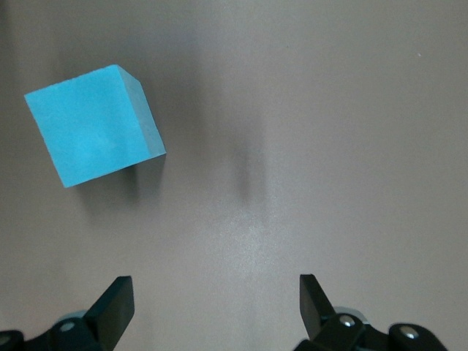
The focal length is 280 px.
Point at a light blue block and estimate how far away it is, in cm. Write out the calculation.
Position in the image: (93, 117)
Edge pixels: (78, 77), (112, 172)
Apparent size = √((112 - 78)² + (172 - 77)²) = 101 px
True size ≈ 6.1 cm
Distance = focal length × true size / apparent size = 280 × 6.1 / 101 = 16.9 cm
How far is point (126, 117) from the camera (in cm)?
17.5
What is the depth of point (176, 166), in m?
0.239
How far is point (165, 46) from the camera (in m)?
0.225
